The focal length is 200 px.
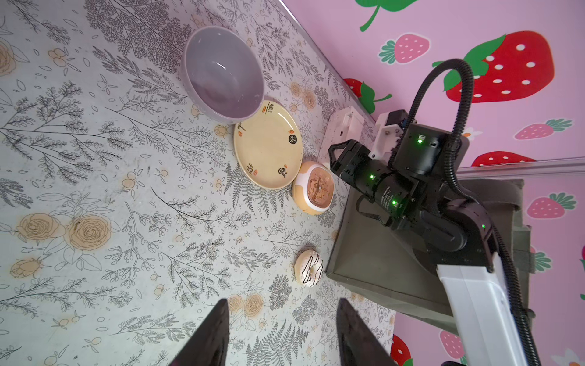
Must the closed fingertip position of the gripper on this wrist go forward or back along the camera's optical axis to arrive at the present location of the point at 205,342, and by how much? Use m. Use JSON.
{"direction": "back", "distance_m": 0.028}

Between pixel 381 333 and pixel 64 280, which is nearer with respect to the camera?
pixel 64 280

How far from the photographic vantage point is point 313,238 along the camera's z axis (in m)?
0.460

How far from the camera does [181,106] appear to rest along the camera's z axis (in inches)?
11.77

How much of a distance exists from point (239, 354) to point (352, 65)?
2.041ft

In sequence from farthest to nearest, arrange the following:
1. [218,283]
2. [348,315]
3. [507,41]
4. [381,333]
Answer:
[381,333]
[507,41]
[218,283]
[348,315]

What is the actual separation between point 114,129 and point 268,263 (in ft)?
0.989

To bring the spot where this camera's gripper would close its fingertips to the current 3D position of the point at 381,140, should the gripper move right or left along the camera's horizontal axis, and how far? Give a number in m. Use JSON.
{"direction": "right", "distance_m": 0.140}

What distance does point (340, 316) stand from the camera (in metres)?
0.088

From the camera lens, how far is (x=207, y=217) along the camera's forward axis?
31.8cm

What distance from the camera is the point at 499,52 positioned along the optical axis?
1.296ft

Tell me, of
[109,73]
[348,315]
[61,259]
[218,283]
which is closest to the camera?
[348,315]

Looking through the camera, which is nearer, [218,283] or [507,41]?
[218,283]

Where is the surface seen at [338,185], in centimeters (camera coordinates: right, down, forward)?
(13.2, -1.0, 51.5)

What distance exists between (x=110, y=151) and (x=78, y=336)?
0.663 ft

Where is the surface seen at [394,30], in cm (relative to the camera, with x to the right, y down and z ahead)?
(21.8, -30.0, 41.0)

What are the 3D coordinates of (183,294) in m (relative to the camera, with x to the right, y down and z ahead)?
(-0.148, 0.142, 0.297)

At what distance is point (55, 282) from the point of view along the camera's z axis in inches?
8.73

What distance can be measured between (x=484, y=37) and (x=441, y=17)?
0.296ft

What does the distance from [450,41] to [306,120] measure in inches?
12.21

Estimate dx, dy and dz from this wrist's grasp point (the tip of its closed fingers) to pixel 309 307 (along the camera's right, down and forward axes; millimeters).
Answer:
(52, 192, 355)

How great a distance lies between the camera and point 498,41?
14.96 inches

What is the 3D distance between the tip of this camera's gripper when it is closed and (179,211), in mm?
254

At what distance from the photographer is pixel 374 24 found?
0.412 metres

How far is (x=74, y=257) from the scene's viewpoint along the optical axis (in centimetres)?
23.1

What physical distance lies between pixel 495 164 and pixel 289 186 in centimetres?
73.3

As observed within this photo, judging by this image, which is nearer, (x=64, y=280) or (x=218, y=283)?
(x=64, y=280)
